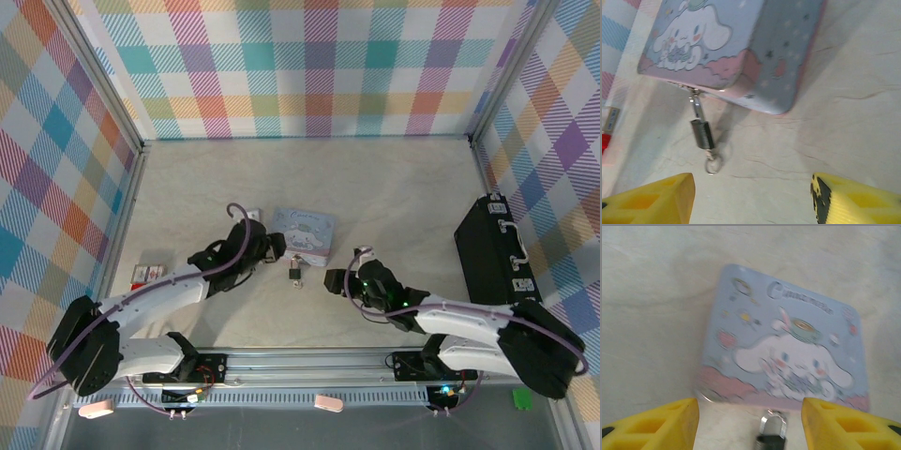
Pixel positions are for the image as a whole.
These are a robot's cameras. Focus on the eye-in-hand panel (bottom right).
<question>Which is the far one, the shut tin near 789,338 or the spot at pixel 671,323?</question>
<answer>spot at pixel 671,323</answer>
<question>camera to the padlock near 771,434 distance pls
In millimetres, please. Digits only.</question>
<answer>214</answer>
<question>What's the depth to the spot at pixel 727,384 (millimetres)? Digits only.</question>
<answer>140</answer>
